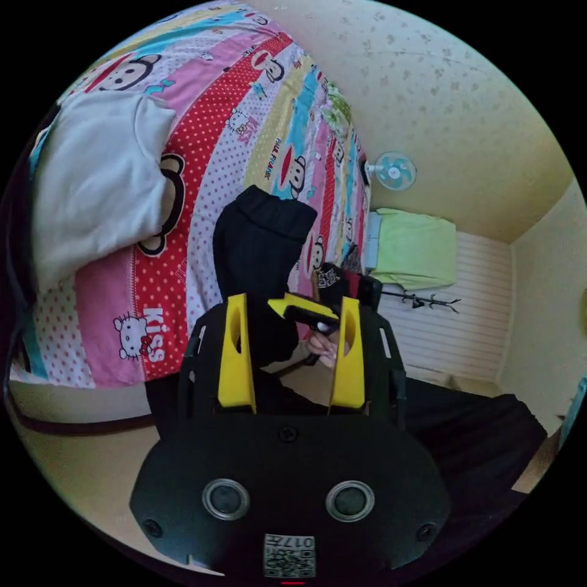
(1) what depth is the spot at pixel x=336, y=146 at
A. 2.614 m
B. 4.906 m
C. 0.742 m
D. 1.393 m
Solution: C
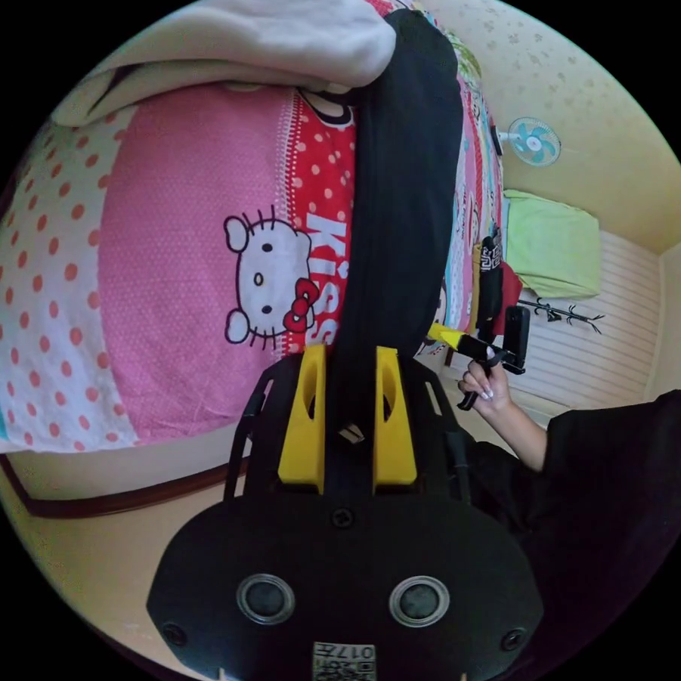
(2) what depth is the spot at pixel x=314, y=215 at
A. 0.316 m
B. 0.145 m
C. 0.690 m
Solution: B
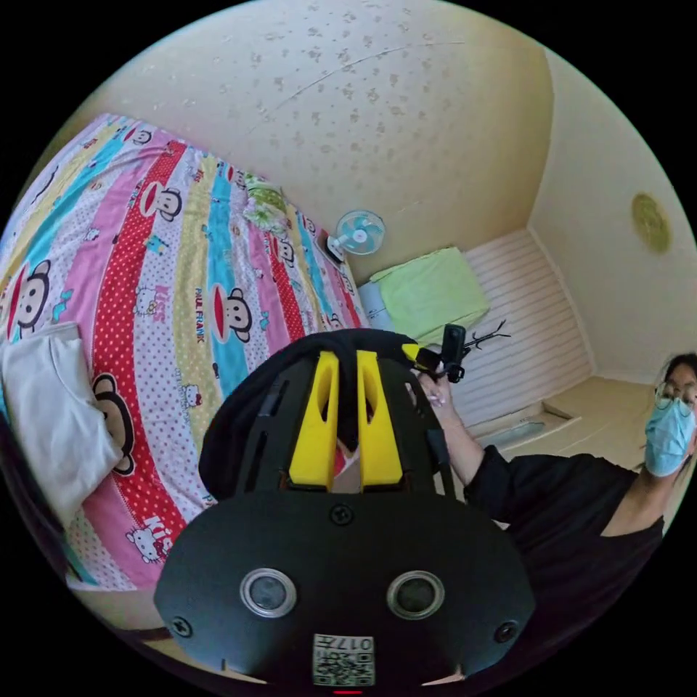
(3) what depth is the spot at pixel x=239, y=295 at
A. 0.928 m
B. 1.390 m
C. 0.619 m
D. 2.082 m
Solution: C
